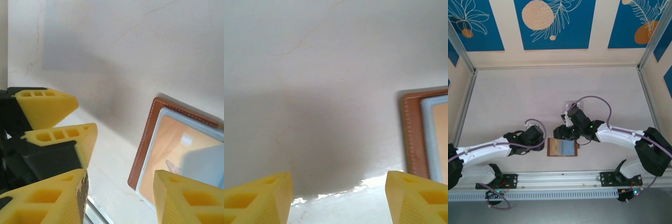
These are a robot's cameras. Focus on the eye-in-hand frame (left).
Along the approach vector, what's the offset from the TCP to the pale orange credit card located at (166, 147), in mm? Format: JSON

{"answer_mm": 59}

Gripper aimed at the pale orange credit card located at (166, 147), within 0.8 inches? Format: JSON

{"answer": false}

